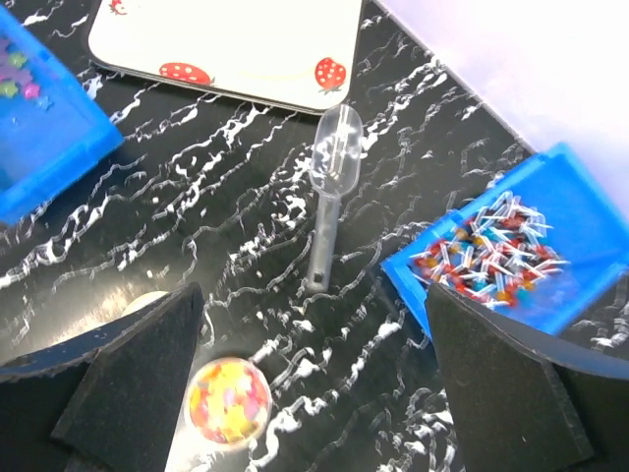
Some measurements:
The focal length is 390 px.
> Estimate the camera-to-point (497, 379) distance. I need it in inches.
3.5
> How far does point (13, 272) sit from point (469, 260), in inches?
21.2
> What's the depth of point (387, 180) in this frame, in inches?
20.4
